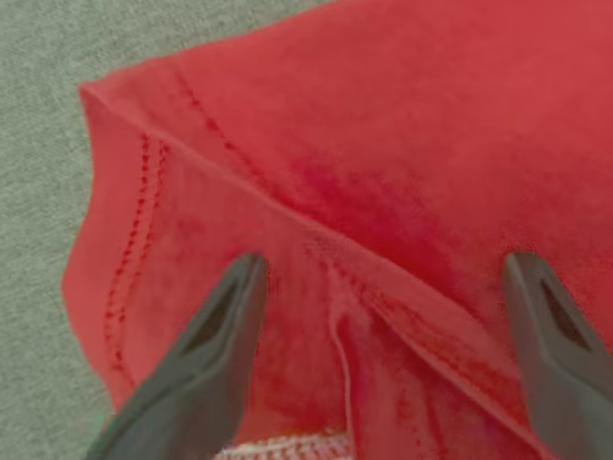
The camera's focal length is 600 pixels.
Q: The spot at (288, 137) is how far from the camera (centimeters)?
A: 12.3 cm
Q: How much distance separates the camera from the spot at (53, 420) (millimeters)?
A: 143 mm
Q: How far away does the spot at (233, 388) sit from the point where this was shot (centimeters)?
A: 8.8 cm
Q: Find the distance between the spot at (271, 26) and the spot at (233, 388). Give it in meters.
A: 0.080 m
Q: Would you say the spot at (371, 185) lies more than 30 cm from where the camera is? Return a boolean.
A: false
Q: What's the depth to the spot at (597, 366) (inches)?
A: 2.9 in
